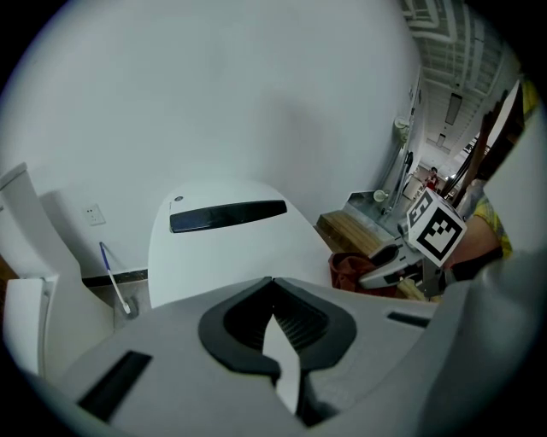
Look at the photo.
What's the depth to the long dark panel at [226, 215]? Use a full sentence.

The long dark panel at [226, 215] is at a depth of 11.0 inches.

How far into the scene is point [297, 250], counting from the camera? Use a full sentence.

Measured from the camera, point [297, 250] is 11.3 inches away.

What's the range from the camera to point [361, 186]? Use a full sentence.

In this image, the depth of point [361, 186] is roughly 43.9 inches.

